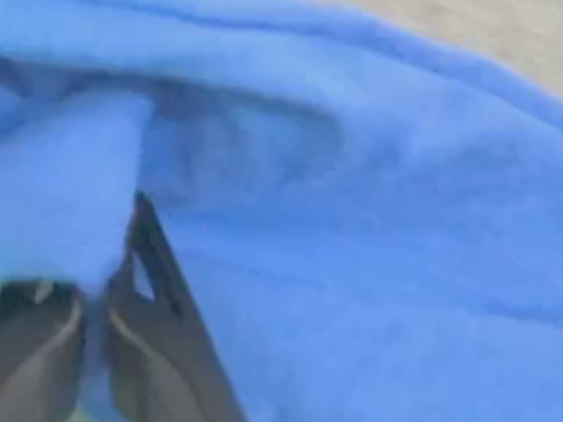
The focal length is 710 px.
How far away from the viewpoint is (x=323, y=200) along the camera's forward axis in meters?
0.130

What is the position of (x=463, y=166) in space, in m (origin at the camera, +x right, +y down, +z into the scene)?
(0.030, -0.008, 0.133)

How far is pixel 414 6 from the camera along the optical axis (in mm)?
149

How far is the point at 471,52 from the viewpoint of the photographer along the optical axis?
0.468 feet

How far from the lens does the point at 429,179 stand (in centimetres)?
13.3

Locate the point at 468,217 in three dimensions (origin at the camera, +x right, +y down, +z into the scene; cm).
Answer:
(3.1, 0.1, 13.8)

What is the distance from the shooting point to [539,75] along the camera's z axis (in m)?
0.153

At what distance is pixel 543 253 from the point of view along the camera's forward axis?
0.468 feet

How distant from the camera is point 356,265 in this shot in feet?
0.436

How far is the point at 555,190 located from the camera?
140mm

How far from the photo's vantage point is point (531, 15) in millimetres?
157
